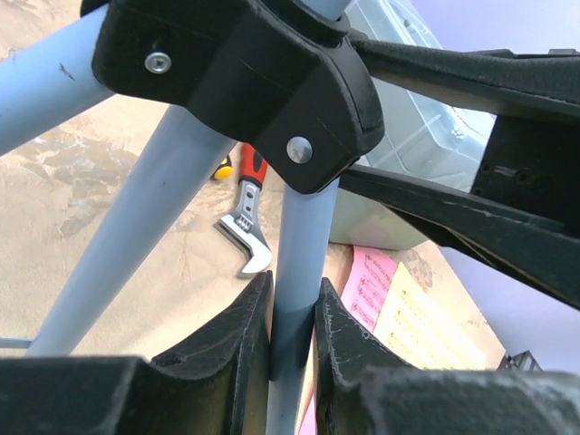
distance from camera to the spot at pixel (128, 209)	10.8 centimetres
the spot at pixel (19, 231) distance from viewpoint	29.2 centimetres
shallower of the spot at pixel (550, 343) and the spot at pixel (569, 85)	the spot at pixel (569, 85)
